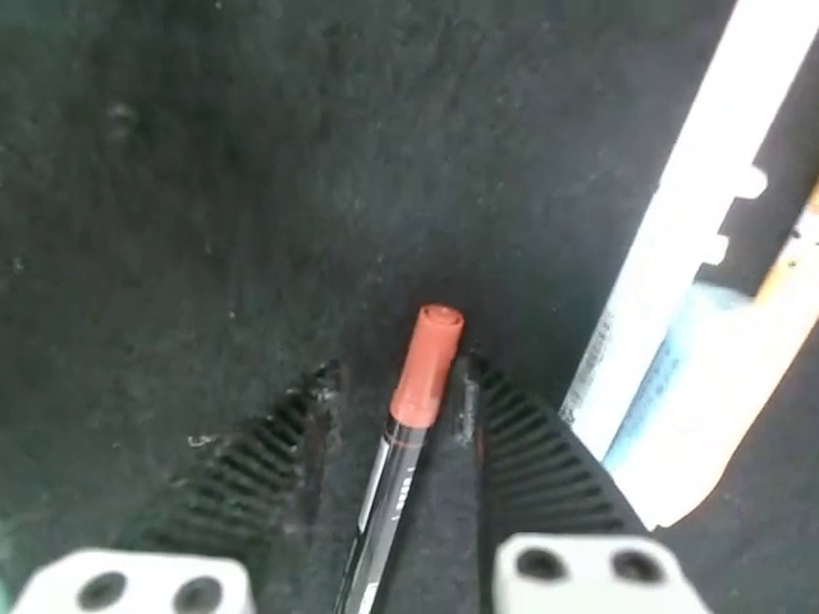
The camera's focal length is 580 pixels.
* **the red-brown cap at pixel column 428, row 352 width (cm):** 1.0
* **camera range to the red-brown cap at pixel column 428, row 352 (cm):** 12.3
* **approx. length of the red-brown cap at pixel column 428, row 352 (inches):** 1.1
